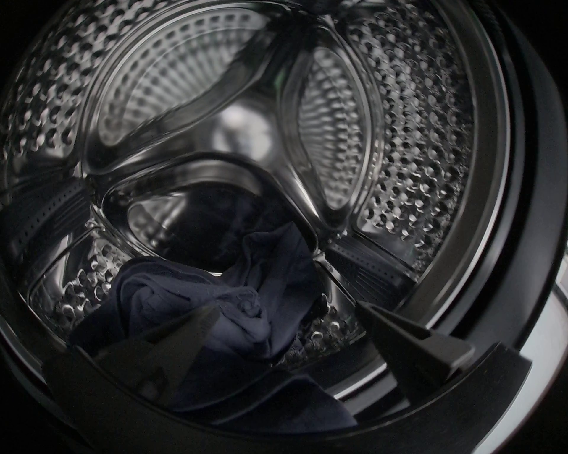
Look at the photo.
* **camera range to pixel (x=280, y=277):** 210 mm
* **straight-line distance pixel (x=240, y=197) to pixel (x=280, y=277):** 126 mm
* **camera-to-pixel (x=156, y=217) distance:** 190 mm
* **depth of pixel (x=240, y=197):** 212 mm
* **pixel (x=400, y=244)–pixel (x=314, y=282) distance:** 154 mm
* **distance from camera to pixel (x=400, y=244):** 213 mm
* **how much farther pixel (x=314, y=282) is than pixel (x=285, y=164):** 33 mm
